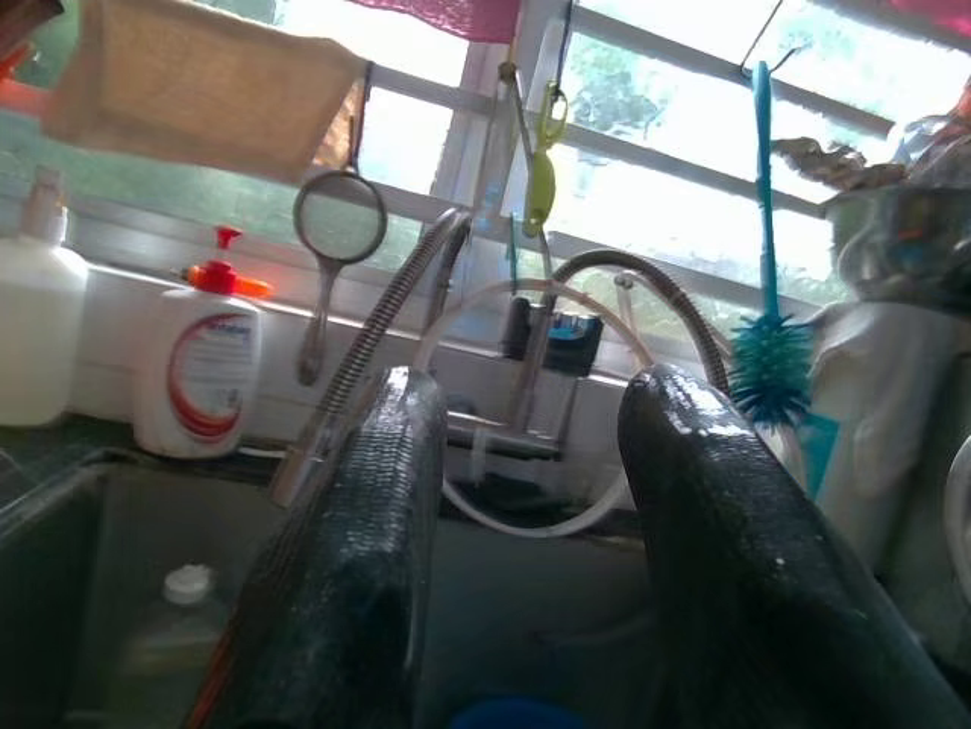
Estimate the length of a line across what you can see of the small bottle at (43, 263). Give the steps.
Physical size: about 19.7 cm
Opposite edges: (43, 167), (43, 422)
Size in pixels = 422 - 167 = 255 px
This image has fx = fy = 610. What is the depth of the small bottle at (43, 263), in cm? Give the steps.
Distance from the camera = focal length * physical size / size in pixels = 610 * 19.7 / 255 = 47.1 cm
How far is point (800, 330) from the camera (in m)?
0.45
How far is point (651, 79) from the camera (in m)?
0.58
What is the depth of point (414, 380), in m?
0.09
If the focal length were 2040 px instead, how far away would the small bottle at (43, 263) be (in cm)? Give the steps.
Distance from the camera = focal length * physical size / size in pixels = 2040 * 19.7 / 255 = 157.6 cm
